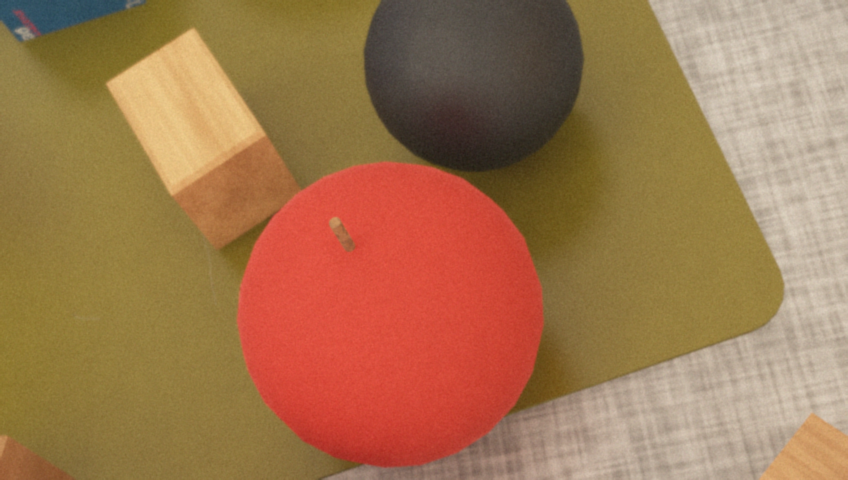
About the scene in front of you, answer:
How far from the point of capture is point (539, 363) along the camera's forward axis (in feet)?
0.960

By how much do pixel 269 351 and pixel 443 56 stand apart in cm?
8.2

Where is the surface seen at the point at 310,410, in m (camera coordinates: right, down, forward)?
(-0.024, 0.036, 0.249)

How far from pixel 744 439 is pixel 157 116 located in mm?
172

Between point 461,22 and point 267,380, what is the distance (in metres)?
0.095

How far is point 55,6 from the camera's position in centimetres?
38.3

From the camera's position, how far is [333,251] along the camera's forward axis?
246 mm

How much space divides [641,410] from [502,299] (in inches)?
2.21

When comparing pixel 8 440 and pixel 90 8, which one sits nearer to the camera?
pixel 8 440

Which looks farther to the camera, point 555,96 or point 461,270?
point 555,96

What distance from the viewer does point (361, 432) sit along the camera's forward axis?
24.7cm

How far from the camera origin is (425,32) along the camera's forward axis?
28.2 cm

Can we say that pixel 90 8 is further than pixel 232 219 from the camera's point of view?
Yes

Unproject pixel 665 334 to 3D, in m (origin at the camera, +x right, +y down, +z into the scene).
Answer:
(0.059, 0.023, 0.288)

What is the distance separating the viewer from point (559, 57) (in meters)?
0.287

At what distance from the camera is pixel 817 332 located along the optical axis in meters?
0.280

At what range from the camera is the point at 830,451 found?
0.245 meters
